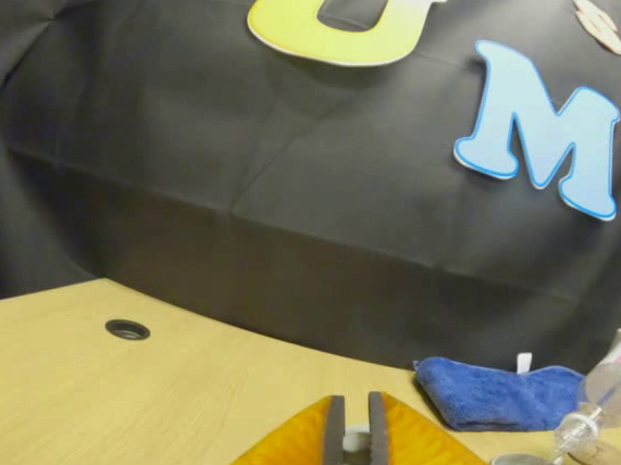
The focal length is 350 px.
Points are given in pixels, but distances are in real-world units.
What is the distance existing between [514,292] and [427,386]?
0.251m

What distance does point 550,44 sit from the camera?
53.4 cm

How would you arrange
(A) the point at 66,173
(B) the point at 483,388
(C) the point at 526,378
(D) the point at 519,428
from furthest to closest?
(A) the point at 66,173 → (C) the point at 526,378 → (B) the point at 483,388 → (D) the point at 519,428

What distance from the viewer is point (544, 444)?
10.69 inches

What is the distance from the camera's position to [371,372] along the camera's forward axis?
1.556 ft

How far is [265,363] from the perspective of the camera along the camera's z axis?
418mm

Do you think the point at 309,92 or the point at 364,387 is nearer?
the point at 364,387

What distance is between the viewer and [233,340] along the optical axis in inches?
18.24

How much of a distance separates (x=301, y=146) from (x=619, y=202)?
2.146 feet

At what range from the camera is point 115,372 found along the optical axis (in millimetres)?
277

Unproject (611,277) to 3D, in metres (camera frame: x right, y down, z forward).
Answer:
(0.609, 0.099, 0.507)

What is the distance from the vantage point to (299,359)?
462 mm

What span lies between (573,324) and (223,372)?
623mm

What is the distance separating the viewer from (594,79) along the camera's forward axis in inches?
20.87

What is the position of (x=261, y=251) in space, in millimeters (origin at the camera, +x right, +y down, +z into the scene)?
(-73, 31, 508)

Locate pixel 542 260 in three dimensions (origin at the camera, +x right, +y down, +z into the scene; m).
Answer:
(0.405, 0.053, 0.512)

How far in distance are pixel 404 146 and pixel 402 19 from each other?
306 mm

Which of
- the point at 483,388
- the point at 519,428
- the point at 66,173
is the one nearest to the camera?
the point at 519,428

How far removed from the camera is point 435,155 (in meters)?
0.517

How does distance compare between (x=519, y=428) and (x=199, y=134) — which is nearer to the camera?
(x=519, y=428)

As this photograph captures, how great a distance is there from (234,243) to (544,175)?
1.803 feet

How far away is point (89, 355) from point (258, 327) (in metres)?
0.276
